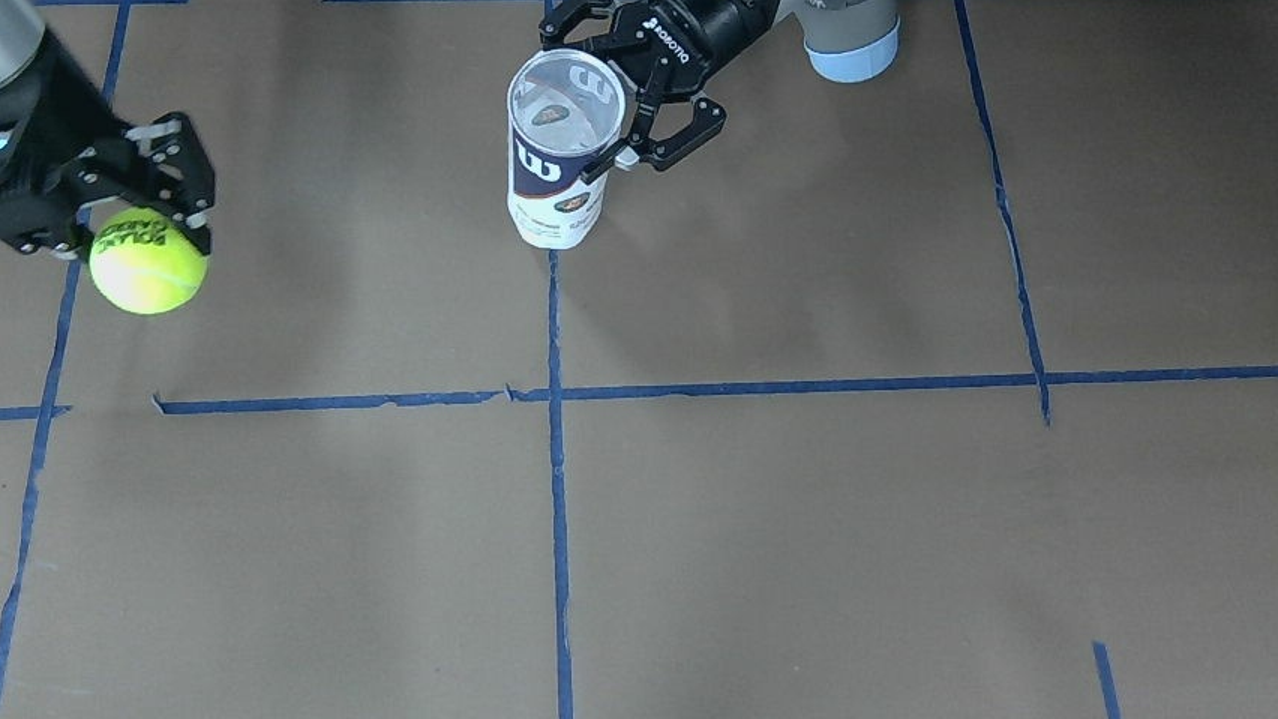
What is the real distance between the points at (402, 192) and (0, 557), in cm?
41.1
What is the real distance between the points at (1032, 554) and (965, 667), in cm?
10.5
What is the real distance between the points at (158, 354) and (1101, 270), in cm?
79.8
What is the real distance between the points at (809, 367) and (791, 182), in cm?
17.3
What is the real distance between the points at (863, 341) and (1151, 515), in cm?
25.8
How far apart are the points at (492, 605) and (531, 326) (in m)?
0.221
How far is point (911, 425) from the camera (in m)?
0.840
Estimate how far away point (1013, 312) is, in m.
0.884
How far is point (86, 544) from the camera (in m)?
0.774
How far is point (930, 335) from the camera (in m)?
0.874
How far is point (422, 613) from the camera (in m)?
0.761
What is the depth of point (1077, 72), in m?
0.987
